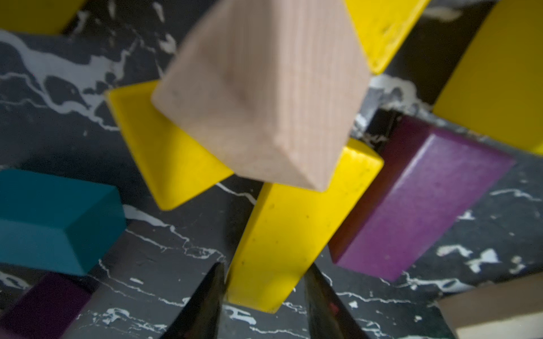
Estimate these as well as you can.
### Please report the up or down distance, in the wrist camera image, between the gripper's pointing line and the yellow bar at pixel (293, 228). [centimetres] Answer in a sentence.
Aligning the fingers with the yellow bar at pixel (293, 228), as seen in the wrist camera, takes a vertical move of 3.7 cm up.

### the 3d offset from hand to the purple block at pixel (426, 205) in hand frame
[centimetres] Answer in a sentence.
The fingertips will meet the purple block at pixel (426, 205) after a gripper-frame move of 5.1 cm right, 5.0 cm up and 1.3 cm back.

### Estimate how far from the lens the yellow bar at pixel (293, 228) is. [centimetres] Answer in a sentence.
The estimated depth of the yellow bar at pixel (293, 228) from the camera is 7.0 cm.

### Is the yellow bar at pixel (293, 228) left or right of the gripper, and by how much in centimetres? Answer in a sentence.
The left-right offset of the yellow bar at pixel (293, 228) with respect to the end effector is 1.0 cm right.

